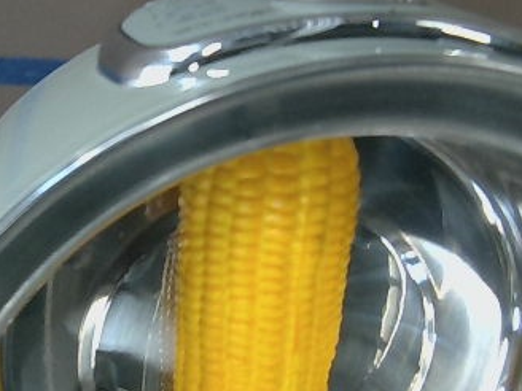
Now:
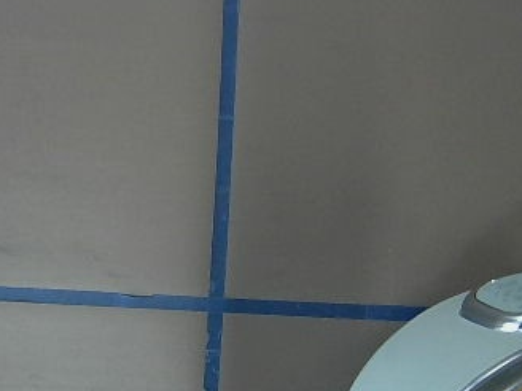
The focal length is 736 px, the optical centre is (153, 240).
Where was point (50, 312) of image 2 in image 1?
out of view
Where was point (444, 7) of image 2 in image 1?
out of view
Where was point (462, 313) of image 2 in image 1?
[97, 59]
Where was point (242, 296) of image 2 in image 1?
out of view
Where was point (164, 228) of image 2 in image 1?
out of view
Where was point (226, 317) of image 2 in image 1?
out of view
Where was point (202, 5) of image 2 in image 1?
out of view
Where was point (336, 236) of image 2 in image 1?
out of view
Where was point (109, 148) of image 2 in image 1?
out of view
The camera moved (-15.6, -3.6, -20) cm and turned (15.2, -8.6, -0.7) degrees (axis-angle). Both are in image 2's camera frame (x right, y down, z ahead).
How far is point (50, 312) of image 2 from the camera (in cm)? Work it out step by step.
Same point in image 1: out of view, so can't triangulate
Estimated depth ≈ 48.9 cm
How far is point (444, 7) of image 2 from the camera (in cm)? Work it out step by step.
Same point in image 1: out of view, so can't triangulate
Estimated depth ≈ 46.3 cm
